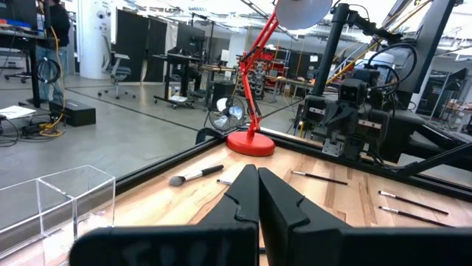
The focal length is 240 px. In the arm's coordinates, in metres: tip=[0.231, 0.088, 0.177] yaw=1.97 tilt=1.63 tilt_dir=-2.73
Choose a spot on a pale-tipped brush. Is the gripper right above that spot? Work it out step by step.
Pale-tipped brush: pixel (195, 174)
Going straight down, the gripper lands: below the picture
Offset right in the picture ~ -0.063 m
Offset up in the picture ~ 0.284 m
Picture right, in the arm's axes = (cos(yaw), sin(yaw)) = (cos(1.97), sin(1.97)) = (-0.389, 0.921)
Picture up, in the arm's axes = (-sin(yaw), cos(yaw)) = (-0.921, -0.389)
Move = offset right * picture right + offset up * picture up = -0.063 * (-0.389, 0.921) + 0.284 * (-0.921, -0.389) = (-0.237, -0.168) m
Target = tip + move = (0.231, 0.088) + (-0.237, -0.168) = (-0.006, -0.080) m
Length of the move = sqrt((-0.237)**2 + (-0.168)**2) = 0.291 m
Lined up (within 0.02 m)? 0.291 >= 0.02, so no
